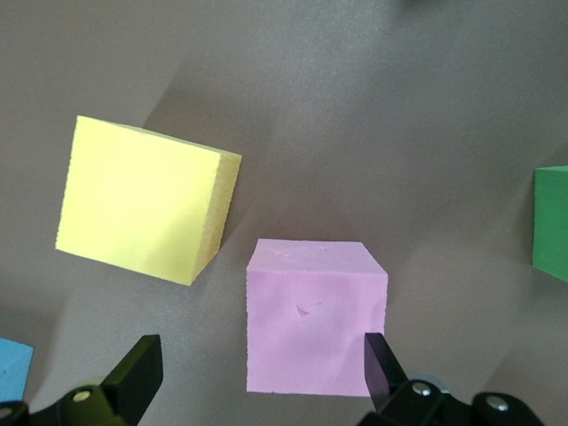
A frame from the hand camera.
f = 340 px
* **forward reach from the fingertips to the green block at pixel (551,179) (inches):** 1
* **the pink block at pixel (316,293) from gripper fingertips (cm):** 4
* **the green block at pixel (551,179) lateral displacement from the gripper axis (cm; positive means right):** 16
